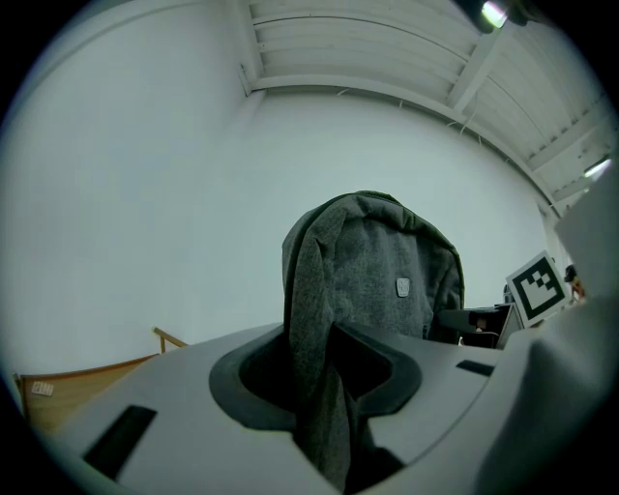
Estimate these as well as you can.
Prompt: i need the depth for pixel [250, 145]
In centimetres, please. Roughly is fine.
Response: It's 82 centimetres away.

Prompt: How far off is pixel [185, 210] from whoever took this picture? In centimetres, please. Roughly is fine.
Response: Around 65 centimetres.

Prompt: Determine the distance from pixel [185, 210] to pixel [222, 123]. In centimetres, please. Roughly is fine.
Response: Best guess: 70 centimetres.

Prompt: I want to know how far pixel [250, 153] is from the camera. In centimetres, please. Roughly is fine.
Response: Around 81 centimetres.

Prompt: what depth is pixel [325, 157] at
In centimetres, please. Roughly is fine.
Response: The camera is 80 centimetres from pixel [325, 157].

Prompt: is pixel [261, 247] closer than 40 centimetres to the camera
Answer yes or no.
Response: no

